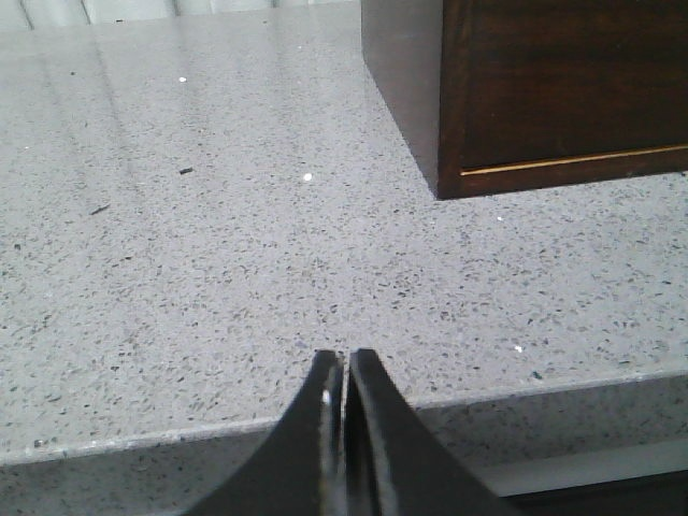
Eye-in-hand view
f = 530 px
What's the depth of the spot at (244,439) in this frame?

Roughly 6.4 in.

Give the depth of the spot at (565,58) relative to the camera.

Roughly 9.0 in.

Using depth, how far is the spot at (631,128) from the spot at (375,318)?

Roughly 6.2 in.

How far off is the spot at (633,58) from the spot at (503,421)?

Roughly 6.6 in.

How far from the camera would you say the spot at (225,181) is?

Roughly 11.6 in.

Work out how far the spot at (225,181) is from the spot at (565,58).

Roughly 7.1 in.

